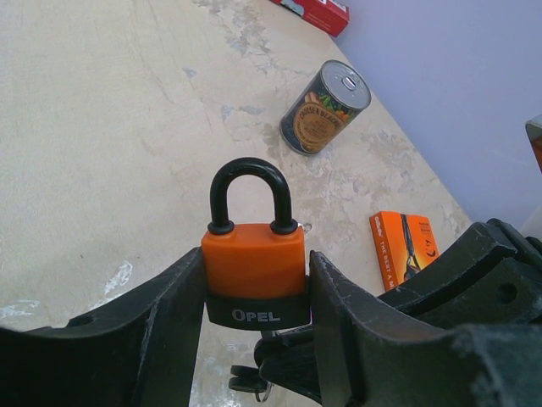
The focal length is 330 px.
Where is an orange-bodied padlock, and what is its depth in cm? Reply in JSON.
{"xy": [255, 262], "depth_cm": 13.0}
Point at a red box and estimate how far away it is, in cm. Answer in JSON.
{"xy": [328, 14], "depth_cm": 61.2}
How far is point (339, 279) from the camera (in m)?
0.109
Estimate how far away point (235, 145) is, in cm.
42.1
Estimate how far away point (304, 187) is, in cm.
44.6
